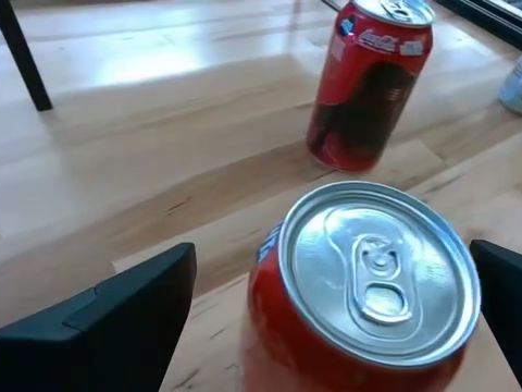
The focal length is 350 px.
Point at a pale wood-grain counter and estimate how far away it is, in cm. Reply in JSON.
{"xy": [166, 163], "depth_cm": 26.5}
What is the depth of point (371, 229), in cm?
9.6
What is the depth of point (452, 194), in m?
0.30
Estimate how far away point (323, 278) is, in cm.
8.4
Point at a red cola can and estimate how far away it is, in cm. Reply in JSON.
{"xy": [368, 81], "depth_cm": 22.5}
